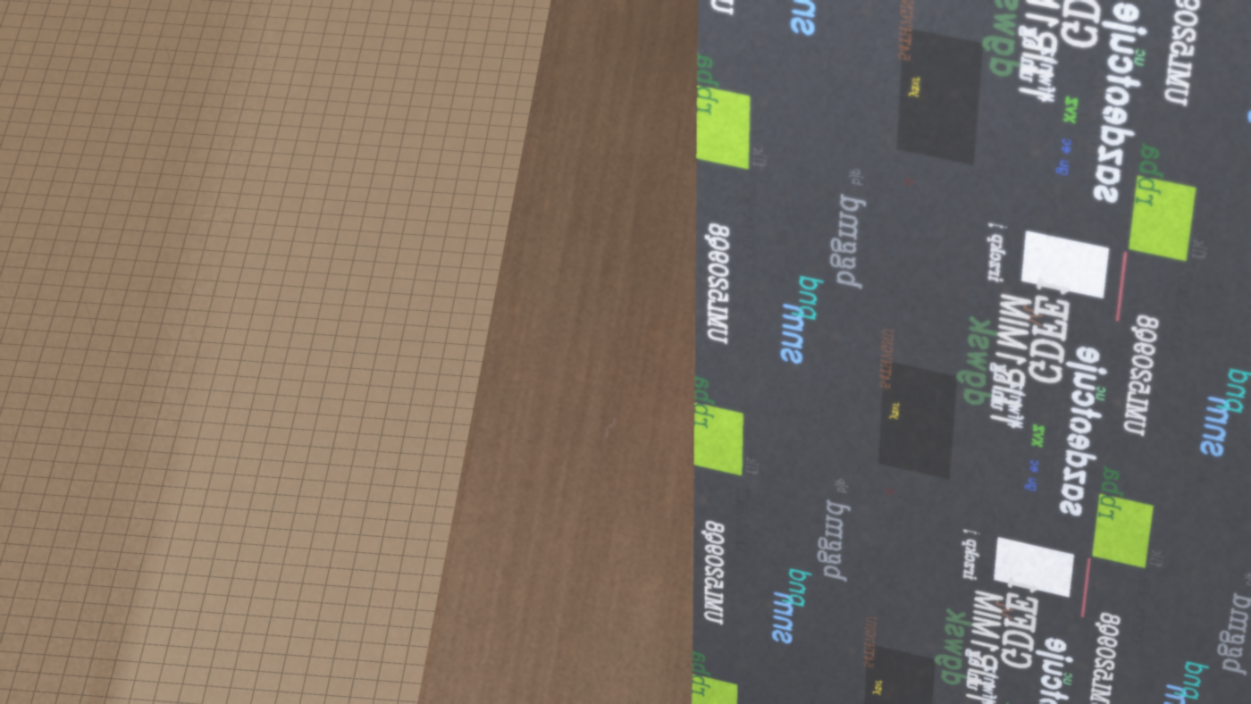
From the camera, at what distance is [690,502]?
0.913 metres

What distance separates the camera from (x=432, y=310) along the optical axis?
1.977m

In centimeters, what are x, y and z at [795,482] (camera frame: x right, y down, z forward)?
(3.4, 2.6, 75.2)

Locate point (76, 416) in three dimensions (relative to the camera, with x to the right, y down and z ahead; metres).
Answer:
(-0.281, 0.033, 1.922)

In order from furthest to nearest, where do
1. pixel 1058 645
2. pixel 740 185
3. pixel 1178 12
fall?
pixel 1058 645 → pixel 740 185 → pixel 1178 12

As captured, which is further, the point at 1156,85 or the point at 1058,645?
the point at 1058,645

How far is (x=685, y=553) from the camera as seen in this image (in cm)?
90.1

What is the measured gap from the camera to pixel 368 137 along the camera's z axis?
207.5 cm

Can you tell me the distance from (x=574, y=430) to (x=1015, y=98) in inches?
11.19

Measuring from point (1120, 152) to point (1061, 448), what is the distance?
7.7 centimetres

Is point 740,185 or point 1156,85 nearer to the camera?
point 1156,85

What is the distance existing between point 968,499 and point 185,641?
111.5 cm

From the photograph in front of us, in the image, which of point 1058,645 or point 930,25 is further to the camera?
point 1058,645

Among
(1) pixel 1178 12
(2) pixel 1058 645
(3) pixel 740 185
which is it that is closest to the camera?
(1) pixel 1178 12

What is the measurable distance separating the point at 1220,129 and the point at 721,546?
164 mm

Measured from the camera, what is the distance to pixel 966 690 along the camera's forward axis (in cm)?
77.9

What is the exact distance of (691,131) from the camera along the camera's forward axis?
3.314 ft

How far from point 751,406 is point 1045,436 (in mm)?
59

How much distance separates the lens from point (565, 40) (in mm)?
1038

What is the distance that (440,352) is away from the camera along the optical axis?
195.4 centimetres

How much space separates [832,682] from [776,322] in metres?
0.102

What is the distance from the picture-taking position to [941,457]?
73.4cm

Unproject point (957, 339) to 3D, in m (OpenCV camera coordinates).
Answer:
(0.063, -0.002, 0.711)
